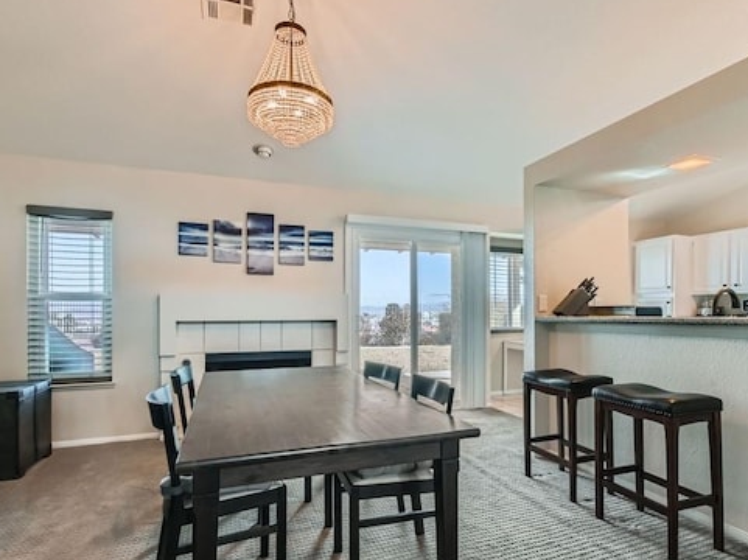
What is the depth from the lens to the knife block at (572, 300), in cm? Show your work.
Edges: (553, 309), (587, 309)
Real size across the view ≈ 26.5 cm
Size in pixels = 587 - 553 = 34 px
Focal length ≈ 440 px
Depth = focal length * real size / size in pixels = 440 * 26.5 / 34 = 342.9 cm
